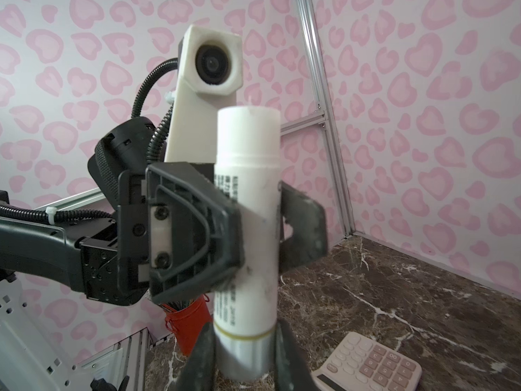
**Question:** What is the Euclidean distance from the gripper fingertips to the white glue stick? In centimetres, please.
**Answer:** 5.6 centimeters.

